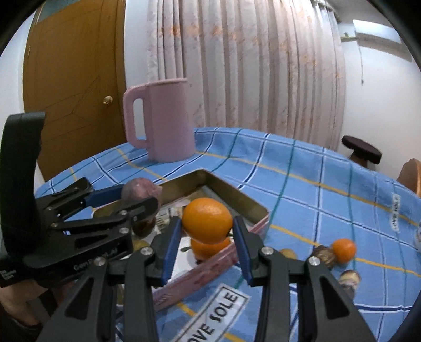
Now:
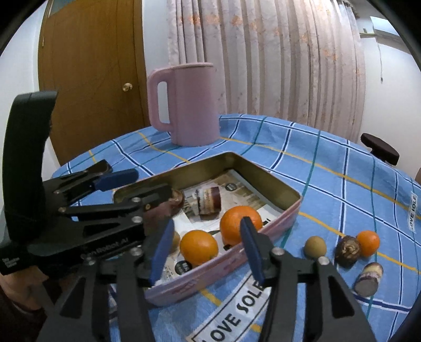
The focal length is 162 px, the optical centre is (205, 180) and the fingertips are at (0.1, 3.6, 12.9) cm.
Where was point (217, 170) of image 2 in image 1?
[189, 187]
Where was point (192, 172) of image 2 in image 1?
[166, 190]
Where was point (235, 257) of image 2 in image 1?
[206, 271]
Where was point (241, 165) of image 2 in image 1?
[213, 181]
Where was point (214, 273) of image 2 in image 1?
[187, 287]
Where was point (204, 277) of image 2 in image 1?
[177, 291]
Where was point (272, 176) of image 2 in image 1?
[242, 193]
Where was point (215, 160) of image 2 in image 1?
[186, 178]
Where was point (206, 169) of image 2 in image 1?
[179, 187]
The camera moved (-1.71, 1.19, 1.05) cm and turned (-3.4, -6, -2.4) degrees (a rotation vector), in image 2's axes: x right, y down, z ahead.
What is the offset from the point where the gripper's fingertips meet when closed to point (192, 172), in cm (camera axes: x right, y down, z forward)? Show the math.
In image 1: (166, 190)
Lens distortion: small
Without the rotation = (166, 190) rotated by (3.4, 6, 2.4) degrees = (183, 179)
Parallax in x = 183 − 192 = -9 px, too small to triangulate
Depth ≈ 24.8 cm
Right of the camera = (x − centre x) × depth / focal length = (192 − 205) × 24.8 / 162 = -2.0 cm
Down from the camera = (y − centre y) × depth / focal length = (172 − 180) × 24.8 / 162 = -1.2 cm
From the fingertips = (right, down, depth) − fingertips = (-2.0, -1.2, 24.8) − (0.1, 3.6, 12.9) = (-2.1, -4.8, 11.9) cm
Between the fingers? no
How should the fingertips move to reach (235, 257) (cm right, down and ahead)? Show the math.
In image 1: (206, 271)
Lens distortion: too large to triangulate
Depth ≈ 12.6 cm
Right of the camera ≈ 2.6 cm
Down from the camera ≈ 6.7 cm
From the fingertips = (right, down, depth) − fingertips = (2.6, 6.7, 12.6) − (0.1, 3.6, 12.9) = (2.5, 3.1, -0.3) cm
Between the fingers? no
